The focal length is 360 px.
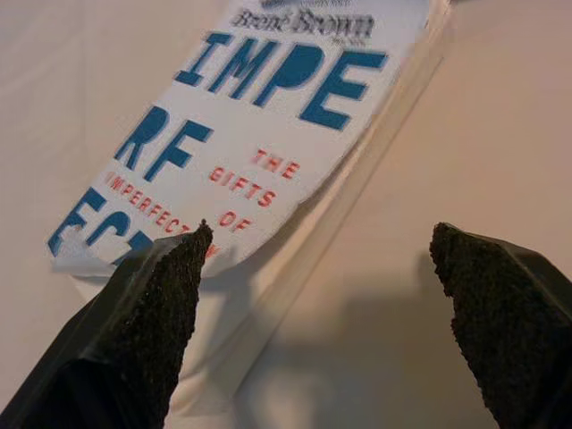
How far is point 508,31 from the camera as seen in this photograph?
15.9cm

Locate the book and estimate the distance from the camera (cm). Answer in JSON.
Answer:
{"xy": [259, 125], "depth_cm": 17.7}

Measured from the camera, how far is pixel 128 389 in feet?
0.194

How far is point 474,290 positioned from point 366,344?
0.057m

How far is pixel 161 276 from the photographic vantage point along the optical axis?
73 millimetres

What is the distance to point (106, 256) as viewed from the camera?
6.93 inches

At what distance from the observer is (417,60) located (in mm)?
165

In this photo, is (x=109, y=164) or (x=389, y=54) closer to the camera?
(x=389, y=54)

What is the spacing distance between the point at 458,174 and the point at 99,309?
0.132 m

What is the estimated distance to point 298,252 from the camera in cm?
15.3

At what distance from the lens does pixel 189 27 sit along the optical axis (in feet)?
0.857

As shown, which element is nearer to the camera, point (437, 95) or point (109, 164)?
point (437, 95)

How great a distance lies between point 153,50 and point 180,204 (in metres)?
0.157

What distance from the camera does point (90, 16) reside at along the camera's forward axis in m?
0.338

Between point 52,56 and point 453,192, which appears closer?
point 453,192

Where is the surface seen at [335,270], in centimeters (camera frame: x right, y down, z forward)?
(1.9, 2.5, 14.6)

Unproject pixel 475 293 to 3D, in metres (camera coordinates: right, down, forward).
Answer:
(0.043, 0.020, 0.083)

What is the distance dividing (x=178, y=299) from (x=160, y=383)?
0.018 m
